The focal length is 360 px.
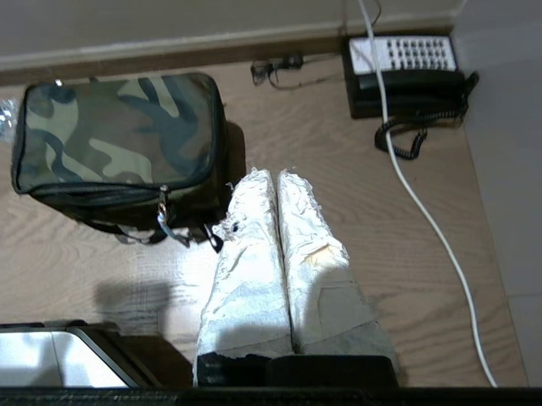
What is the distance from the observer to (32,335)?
1.248 feet

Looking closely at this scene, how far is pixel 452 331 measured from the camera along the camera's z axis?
0.616 m

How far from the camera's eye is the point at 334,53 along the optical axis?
0.765 metres

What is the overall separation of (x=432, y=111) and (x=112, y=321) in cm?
69.4

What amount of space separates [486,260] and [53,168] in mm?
717

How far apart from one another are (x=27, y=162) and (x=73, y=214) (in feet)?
0.396

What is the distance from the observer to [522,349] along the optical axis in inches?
23.68

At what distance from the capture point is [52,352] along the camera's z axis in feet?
1.233

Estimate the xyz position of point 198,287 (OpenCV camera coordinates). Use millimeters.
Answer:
(-129, 151, 639)

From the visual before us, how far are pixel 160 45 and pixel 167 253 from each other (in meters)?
0.404

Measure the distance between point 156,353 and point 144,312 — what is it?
0.238 feet

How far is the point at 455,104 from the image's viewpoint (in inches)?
27.16

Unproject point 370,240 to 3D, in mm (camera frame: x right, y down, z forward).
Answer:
(175, 67, 661)

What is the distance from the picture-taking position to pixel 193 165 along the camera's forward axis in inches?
20.59

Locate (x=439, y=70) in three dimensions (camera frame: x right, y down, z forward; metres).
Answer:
(0.302, -0.238, 0.678)

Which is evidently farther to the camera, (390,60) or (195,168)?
(390,60)

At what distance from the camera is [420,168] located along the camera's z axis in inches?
27.44

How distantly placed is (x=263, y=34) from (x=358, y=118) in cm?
24.5

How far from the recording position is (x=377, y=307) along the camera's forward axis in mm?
629

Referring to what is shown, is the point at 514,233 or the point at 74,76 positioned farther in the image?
the point at 74,76
